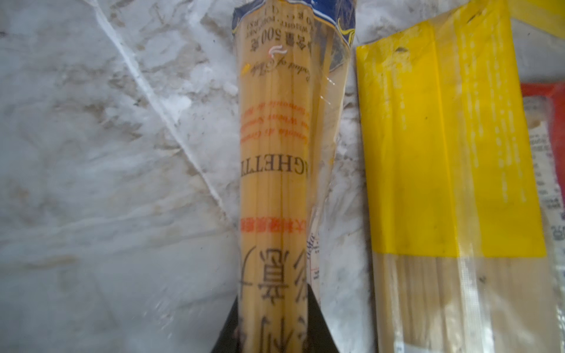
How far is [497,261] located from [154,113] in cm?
21.3

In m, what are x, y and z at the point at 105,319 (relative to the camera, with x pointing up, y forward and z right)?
(-0.071, 0.113, -0.099)

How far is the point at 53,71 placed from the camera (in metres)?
0.124

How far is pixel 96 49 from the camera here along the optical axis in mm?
129

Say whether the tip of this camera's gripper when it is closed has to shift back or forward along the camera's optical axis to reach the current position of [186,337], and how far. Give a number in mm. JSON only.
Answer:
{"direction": "forward", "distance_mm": 23}

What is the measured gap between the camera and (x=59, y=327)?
0.109m

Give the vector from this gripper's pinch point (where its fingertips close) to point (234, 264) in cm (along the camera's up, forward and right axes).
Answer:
(0.5, 3.1, -2.7)

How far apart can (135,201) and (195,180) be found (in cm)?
3.7

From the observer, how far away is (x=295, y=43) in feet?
0.293

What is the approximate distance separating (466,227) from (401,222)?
0.101ft

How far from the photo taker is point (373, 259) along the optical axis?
129 mm

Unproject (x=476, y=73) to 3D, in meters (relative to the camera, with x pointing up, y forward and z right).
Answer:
(0.060, 0.114, 0.113)

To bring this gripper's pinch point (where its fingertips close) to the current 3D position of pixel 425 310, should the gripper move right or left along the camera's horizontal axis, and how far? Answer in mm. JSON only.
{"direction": "right", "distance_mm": 82}

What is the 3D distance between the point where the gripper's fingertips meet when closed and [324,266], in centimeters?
5.0

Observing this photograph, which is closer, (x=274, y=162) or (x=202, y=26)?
(x=274, y=162)

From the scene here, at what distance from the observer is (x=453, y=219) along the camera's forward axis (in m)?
0.109

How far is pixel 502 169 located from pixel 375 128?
68 mm

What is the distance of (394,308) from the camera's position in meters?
0.117

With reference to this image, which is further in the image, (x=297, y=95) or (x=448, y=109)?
(x=448, y=109)

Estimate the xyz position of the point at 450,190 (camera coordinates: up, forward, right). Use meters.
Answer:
(-0.002, 0.111, 0.096)

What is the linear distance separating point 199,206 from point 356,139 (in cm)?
12.0

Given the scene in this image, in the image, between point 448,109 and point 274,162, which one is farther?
point 448,109

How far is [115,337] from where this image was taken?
0.112 m

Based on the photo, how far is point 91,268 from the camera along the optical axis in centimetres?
11.5

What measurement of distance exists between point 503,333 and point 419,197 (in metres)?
0.072

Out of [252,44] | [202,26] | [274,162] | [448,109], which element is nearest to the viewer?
[274,162]

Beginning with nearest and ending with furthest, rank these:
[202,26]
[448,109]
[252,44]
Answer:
[252,44], [448,109], [202,26]
